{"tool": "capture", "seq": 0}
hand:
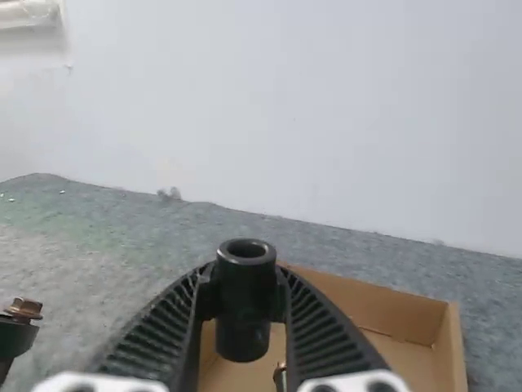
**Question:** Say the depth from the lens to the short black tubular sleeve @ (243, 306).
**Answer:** 111 mm

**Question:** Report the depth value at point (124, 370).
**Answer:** 75 mm

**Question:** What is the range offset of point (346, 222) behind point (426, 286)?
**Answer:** 109 mm

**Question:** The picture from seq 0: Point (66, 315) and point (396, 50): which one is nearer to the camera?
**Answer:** Point (66, 315)

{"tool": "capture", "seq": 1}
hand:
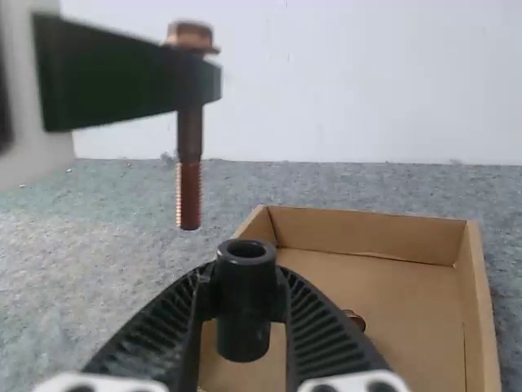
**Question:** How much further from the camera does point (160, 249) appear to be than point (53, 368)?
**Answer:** 100 mm

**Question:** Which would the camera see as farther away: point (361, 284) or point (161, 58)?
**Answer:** Point (361, 284)

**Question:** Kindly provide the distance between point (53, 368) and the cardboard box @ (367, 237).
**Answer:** 221 mm

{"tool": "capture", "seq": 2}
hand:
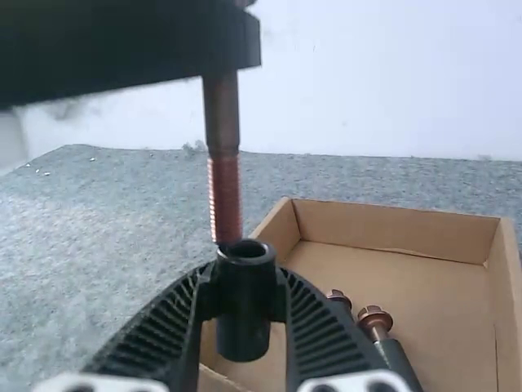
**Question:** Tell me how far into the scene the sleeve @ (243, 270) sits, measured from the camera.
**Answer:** 108 mm

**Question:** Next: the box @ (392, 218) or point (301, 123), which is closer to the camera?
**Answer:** The box @ (392, 218)

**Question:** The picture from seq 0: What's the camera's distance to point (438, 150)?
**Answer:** 372 mm

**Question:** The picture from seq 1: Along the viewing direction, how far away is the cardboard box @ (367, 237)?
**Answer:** 266 mm

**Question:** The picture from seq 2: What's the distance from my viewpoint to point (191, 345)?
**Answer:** 89 mm

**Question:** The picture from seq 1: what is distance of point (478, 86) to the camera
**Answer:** 337 mm

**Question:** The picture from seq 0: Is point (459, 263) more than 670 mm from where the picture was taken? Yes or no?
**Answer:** No

